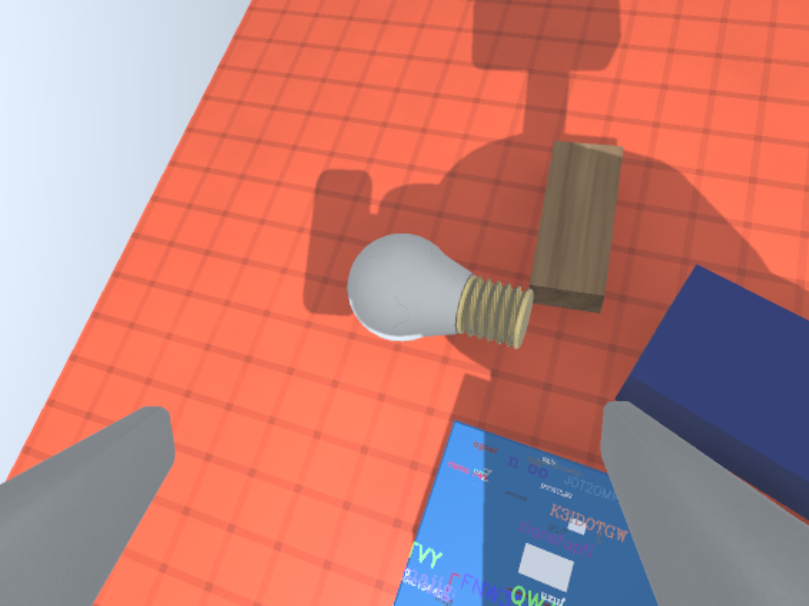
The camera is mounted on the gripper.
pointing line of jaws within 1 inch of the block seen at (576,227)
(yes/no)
No.
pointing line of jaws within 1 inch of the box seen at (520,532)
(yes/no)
No.
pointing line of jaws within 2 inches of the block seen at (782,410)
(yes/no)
No.
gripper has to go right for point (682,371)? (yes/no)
Yes.
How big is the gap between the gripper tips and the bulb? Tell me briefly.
Distance from the fingertips to the bulb: 4.2 inches.
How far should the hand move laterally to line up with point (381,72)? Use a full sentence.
The off-center distance of point (381,72) from the gripper centerline is 0.8 inches left.
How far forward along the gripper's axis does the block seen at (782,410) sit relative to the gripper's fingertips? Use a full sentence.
The forward distance from the fingertips along the tool axis to the block seen at (782,410) is 1.8 inches.
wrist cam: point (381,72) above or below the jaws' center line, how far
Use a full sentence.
On the wrist cam picture, point (381,72) is away from where the fingers aim, vertically, by 3.2 inches up.
